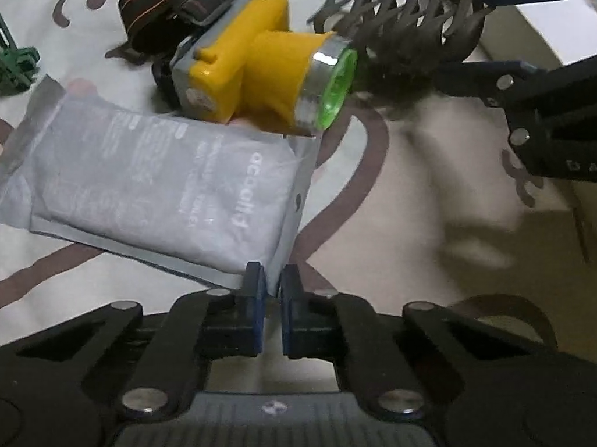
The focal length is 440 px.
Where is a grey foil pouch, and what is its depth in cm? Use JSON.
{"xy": [181, 195], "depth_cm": 18.1}
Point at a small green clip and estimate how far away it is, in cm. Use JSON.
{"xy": [10, 72], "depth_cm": 21.2}
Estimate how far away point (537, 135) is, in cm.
12.8
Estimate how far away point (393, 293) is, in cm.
18.3
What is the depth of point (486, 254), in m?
0.197
